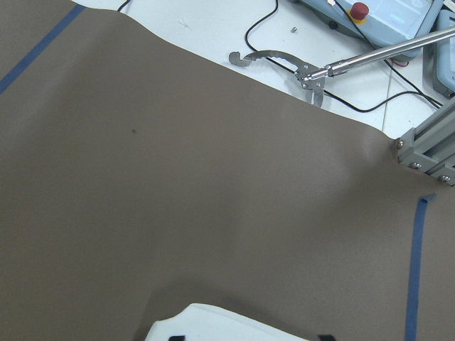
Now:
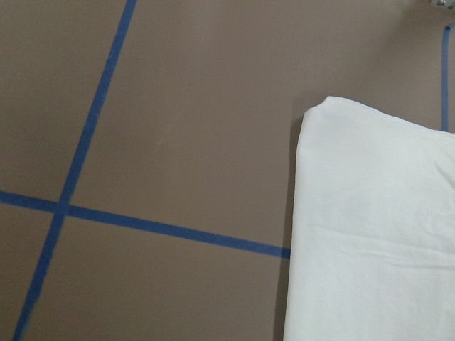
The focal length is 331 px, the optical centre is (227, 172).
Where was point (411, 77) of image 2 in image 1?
[358, 272]
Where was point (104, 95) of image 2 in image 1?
out of view
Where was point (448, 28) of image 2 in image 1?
[425, 201]
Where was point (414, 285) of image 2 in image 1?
out of view
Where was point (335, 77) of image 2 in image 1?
[232, 262]
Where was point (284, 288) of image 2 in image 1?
out of view
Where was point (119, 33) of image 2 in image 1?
out of view
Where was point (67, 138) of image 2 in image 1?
out of view
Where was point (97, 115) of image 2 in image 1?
out of view
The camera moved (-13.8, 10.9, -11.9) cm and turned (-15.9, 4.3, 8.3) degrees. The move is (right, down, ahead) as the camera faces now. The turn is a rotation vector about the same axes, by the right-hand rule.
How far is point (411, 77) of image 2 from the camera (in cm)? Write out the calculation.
Same point in image 1: (358, 272)
Lens distortion: small
With the camera's turn undone = (358, 272) rotated by (15.9, -4.3, -8.3) degrees = (332, 159)
Shift in y = 159 − 77 = 82 px
Pixels from centre = 159 − 172 = -13 px
Depth = (focal length × move down − pixels from centre × move ahead) ÷ shift = (331 × 10.9 − (-13) × (-11.9)) ÷ 82 = (3607.9 − 154.7) ÷ 82 = 3453.2 ÷ 82 = 42.1 cm
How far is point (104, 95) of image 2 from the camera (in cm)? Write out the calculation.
Same point in image 1: out of view, so can't triangulate
Depth ≈ 32.1 cm
